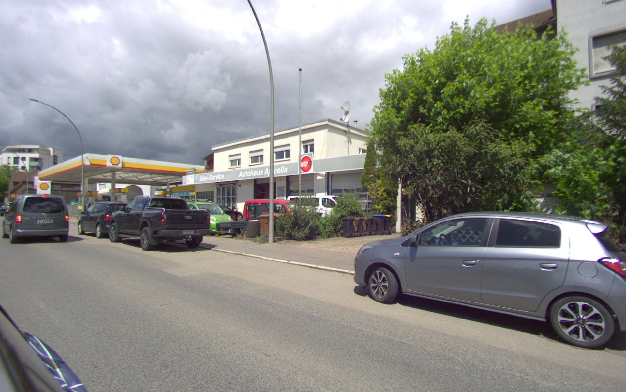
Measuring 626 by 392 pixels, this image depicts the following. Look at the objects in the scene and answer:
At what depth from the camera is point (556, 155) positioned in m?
8.09

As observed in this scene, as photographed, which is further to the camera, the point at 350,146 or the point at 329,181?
the point at 350,146

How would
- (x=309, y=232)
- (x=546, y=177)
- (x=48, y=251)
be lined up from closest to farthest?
(x=546, y=177) → (x=48, y=251) → (x=309, y=232)

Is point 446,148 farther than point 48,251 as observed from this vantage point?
No

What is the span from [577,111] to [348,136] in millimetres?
17130

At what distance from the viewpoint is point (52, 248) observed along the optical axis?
36.9 feet

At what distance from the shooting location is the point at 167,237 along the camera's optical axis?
1028 centimetres

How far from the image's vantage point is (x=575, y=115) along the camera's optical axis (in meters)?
8.55

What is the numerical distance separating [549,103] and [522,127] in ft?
2.44

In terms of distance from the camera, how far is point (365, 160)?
66.5 feet

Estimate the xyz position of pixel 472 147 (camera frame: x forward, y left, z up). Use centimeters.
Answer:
(736, -372, 105)

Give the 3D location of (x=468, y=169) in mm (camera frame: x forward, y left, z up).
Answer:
(8310, -4089, 643)

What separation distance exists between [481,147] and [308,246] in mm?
6838

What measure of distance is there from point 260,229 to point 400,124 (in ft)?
25.8

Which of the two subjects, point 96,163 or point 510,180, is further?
point 96,163

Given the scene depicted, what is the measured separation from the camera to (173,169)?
3723 cm

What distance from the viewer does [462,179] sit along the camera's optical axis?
27.0 feet

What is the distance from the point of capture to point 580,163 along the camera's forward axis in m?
7.50

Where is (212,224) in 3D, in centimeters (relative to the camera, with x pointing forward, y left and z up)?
(1141, 337, -102)

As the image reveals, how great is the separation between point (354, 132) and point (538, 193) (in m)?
18.2

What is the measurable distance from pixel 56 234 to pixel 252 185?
17999mm

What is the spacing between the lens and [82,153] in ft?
97.9

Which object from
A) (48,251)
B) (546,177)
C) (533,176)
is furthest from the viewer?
(48,251)
